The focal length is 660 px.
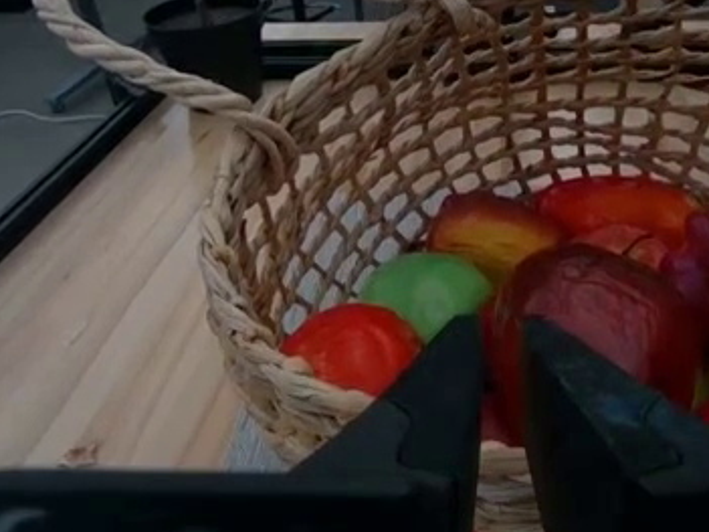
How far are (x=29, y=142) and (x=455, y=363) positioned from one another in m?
3.256

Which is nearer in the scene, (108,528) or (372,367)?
(108,528)

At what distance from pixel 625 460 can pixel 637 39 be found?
0.295 metres

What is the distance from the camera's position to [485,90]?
32.9cm

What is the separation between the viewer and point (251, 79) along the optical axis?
720mm

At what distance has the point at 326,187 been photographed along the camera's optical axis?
0.307 meters

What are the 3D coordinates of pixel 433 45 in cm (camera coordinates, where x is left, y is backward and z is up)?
(-3.8, -30.9, 10.6)

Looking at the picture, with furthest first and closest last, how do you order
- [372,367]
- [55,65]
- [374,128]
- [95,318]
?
[55,65] > [95,318] > [374,128] > [372,367]

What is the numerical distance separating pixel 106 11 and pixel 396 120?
153.74 inches

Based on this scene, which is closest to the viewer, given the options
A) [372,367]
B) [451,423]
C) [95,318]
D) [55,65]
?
[451,423]

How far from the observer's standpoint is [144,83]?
24.3 cm

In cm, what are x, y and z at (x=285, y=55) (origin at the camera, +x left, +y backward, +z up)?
(8.1, -80.2, 25.5)

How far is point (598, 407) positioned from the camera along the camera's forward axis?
0.232 ft

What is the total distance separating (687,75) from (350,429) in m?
0.313

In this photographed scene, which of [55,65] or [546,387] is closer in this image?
[546,387]

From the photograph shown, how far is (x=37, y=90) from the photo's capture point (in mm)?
3418

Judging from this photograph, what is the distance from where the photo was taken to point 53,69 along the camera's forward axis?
361.6 cm

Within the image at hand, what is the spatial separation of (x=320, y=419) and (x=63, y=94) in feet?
11.509

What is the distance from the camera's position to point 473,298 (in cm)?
31.9

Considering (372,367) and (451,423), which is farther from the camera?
(372,367)

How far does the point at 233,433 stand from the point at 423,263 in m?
0.148

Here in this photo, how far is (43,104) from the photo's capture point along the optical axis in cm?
327.8

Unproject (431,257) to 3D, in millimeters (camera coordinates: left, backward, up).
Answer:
(-40, -337, 4)
